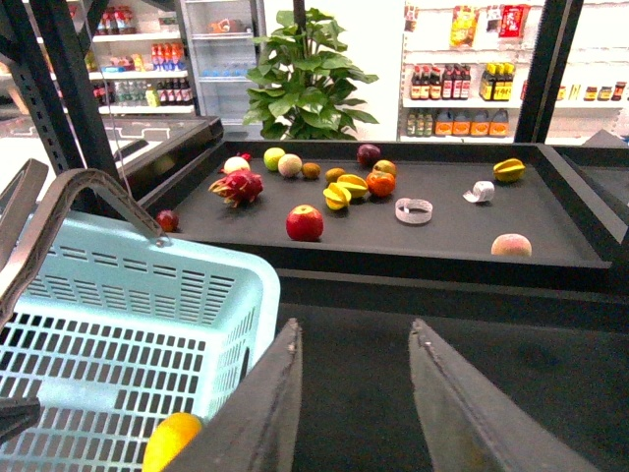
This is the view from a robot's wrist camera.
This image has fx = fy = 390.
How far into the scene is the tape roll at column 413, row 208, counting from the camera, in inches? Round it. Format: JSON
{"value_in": 43}
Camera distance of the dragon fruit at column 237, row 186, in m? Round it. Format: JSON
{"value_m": 1.14}
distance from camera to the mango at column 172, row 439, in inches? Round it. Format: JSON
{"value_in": 17}
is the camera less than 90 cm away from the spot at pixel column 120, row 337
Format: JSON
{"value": true}
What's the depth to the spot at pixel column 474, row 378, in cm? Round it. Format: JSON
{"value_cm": 8}
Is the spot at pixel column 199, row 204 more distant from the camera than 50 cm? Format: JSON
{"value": true}
